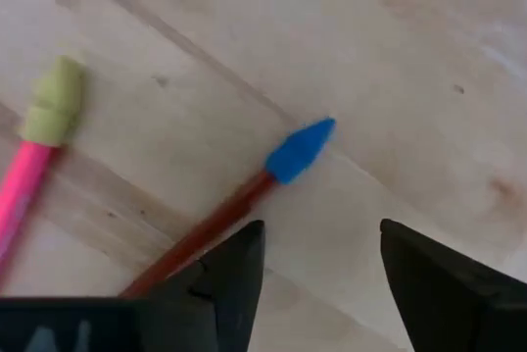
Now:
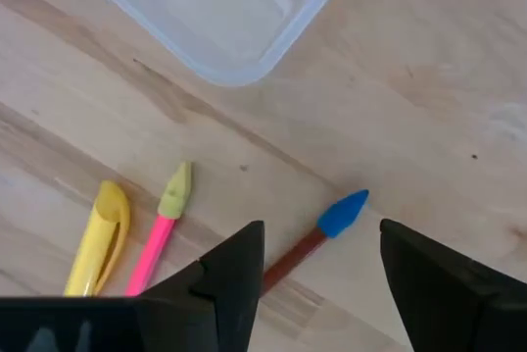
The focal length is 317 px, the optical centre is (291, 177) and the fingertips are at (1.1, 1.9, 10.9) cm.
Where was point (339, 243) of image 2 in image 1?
[293, 190]
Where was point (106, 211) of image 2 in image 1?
out of view
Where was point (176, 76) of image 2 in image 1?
out of view
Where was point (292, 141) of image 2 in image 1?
[231, 48]
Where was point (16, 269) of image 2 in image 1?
out of view
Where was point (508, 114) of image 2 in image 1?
[499, 39]
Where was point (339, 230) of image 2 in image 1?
[293, 175]
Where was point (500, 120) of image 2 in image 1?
[490, 45]
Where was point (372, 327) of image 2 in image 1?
[330, 306]
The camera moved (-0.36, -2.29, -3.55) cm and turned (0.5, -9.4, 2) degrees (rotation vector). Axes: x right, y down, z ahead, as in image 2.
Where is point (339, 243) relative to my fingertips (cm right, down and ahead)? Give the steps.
Match in image 1: (293, 190)
Lens distortion: small
Without the rotation = (293, 190) rotated by (-0.5, 9.4, -2) degrees = (346, 192)
Disparity in y = 192 − 243 = -51 px
Pixels from centre = 192 − 177 = 15 px
Depth = (focal length × move down − pixels from centre × move ahead) ÷ disparity = (317 × (-2.29) − 15 × (-3.55)) ÷ (-51) = (-725.93 − (-53.25)) ÷ (-51) = -672.68 ÷ (-51) = 13.2 cm
Right of the camera = (x − centre x) × depth ÷ focal length = (339 − 291) × 13.2 ÷ 317 = 2.0 cm
Down from the camera = (y − centre y) × depth ÷ focal length = (243 − 177) × 13.2 ÷ 317 = 2.7 cm
From the fingertips = (right, down, depth) − fingertips = (2.0, 2.7, 13.2) − (1.1, 1.9, 10.9) = (0.9, 0.8, 2.3) cm
Between the fingers? no
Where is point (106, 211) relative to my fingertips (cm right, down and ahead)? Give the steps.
Match in image 1: out of view, so can't triangulate
Depth by eye ≈ 13.0 cm
Right of the camera = (x − centre x) × depth ÷ focal length = (106 − 291) × 13.0 ÷ 317 = -7.6 cm
Down from the camera = (y − centre y) × depth ÷ focal length = (211 − 177) × 13.0 ÷ 317 = 1.4 cm
From the fingertips = (right, down, depth) − fingertips = (-7.6, 1.4, 13.0) − (1.1, 1.9, 10.9) = (-8.7, -0.5, 2.1) cm
Between the fingers? no
